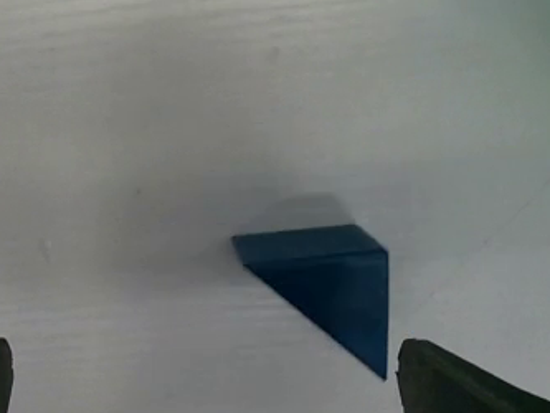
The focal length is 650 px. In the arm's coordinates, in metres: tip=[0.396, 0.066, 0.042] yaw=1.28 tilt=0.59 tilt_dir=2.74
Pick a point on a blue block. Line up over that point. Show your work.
Blue block: pixel (329, 271)
Where the gripper would land: (199, 269)
Offset right in the image ≈ 0.035 m
Offset up in the image ≈ 0.004 m
Image right, in the arm's axes = (cos(yaw), sin(yaw)) = (cos(1.28), sin(1.28)) = (0.287, 0.958)
Image up, in the arm's axes = (-sin(yaw), cos(yaw)) = (-0.958, 0.287)
Move = offset right * image right + offset up * image up = 0.035 * (0.287, 0.958) + 0.004 * (-0.958, 0.287) = (0.006, 0.035) m
New position = tip + move = (0.396, 0.066) + (0.006, 0.035) = (0.402, 0.101) m
Distance to move = sqrt(0.006^2 + 0.035^2) = 0.036 m
Lined up already (within 0.02 m)? 0.036 >= 0.02, so no
